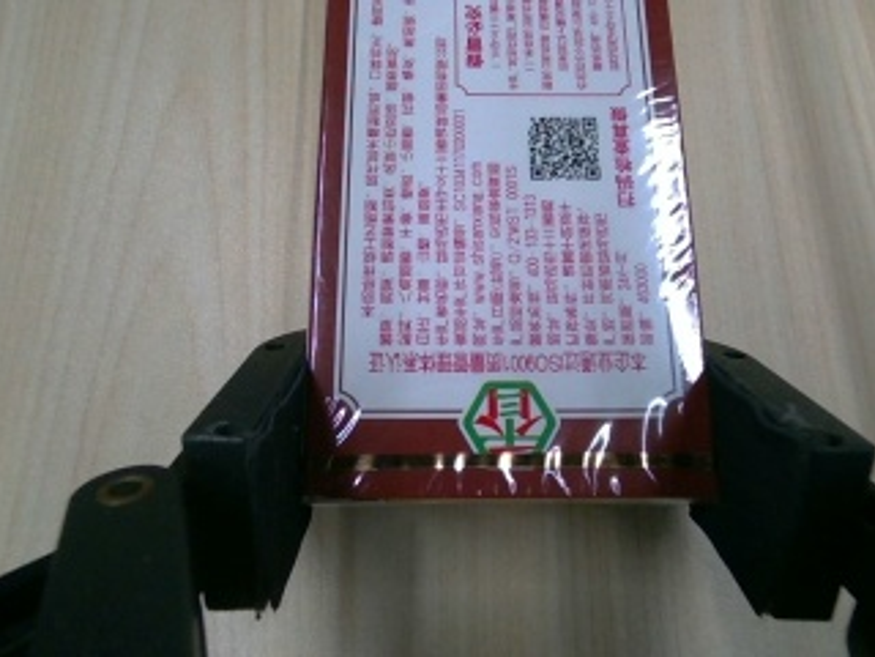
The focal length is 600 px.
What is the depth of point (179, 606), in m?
0.046
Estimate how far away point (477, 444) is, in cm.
7.6
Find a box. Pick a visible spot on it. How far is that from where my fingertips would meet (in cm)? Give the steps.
Where the fingertips would meet: at (483, 363), depth ~ 11.2 cm
Box: at (507, 338), depth ~ 7.8 cm
Ahead = object depth - fingertip depth = 7.8 - 11.2 = -3.4 cm
Right of the fingertips ~ 0.0 cm
Down from the fingertips ~ -0.5 cm
Total distance = sqrt(ahead**2 + right**2 + down**2) = sqrt((-3.4)**2 + 0.0**2 + (-0.5)**2) = 3.4 cm
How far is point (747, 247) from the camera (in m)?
0.114
